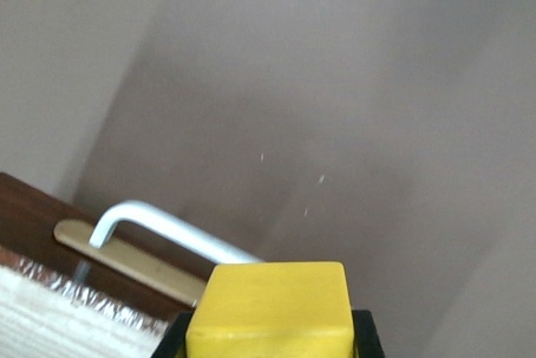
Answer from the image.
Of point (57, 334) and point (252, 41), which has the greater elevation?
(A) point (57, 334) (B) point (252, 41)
A
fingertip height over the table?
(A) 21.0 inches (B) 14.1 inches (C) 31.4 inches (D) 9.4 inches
D
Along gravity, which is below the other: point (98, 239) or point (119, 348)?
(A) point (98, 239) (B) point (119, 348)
B
